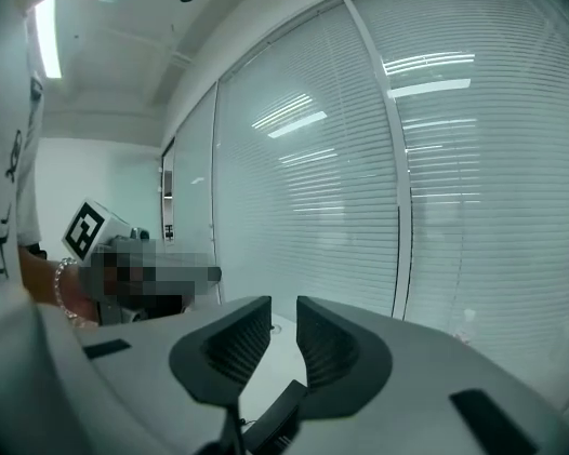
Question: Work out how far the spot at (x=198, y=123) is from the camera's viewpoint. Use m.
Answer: 1.251

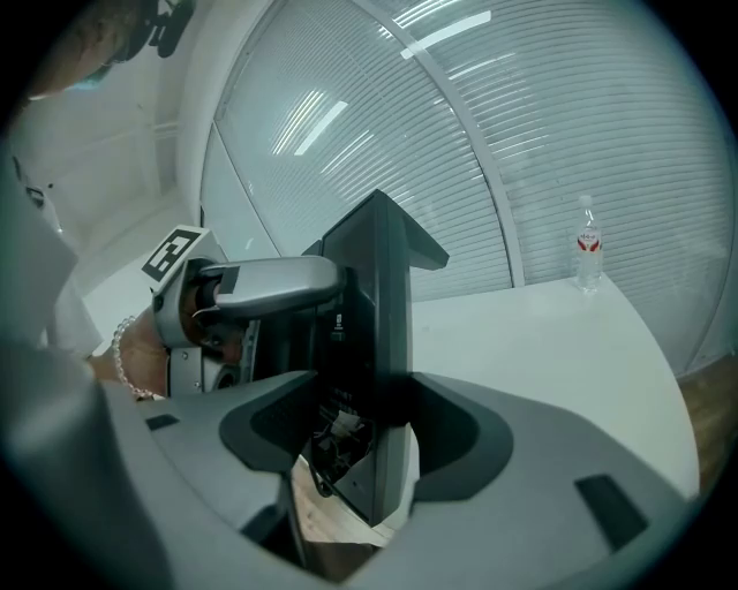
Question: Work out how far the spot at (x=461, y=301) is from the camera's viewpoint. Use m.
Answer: 0.516

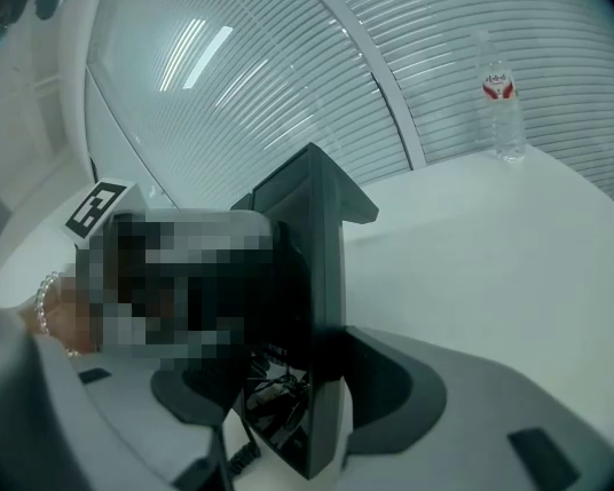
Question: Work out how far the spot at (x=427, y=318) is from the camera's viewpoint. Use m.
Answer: 0.169

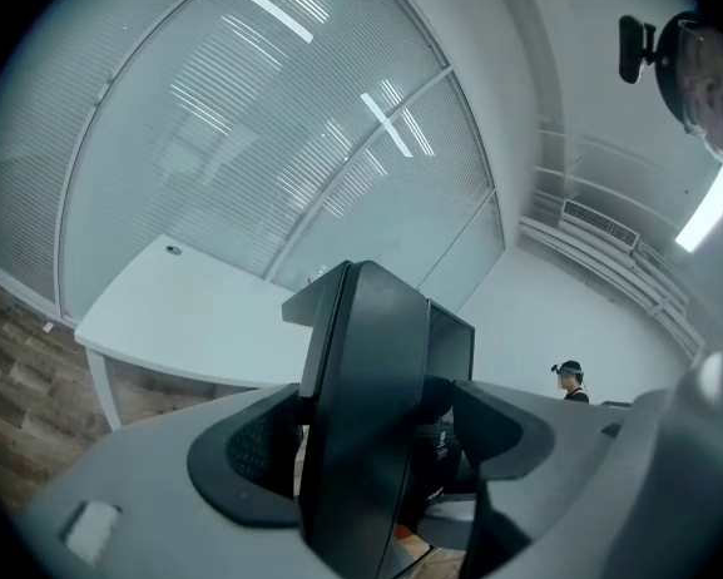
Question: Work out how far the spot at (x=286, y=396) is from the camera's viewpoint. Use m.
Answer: 0.082

